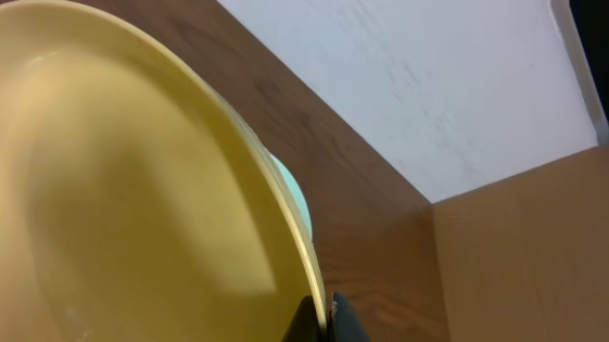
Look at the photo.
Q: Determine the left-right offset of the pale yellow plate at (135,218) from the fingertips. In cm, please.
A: left by 5.8 cm
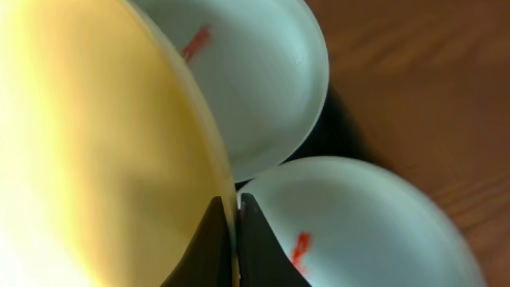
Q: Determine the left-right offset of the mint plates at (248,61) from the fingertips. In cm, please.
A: right by 2.0 cm
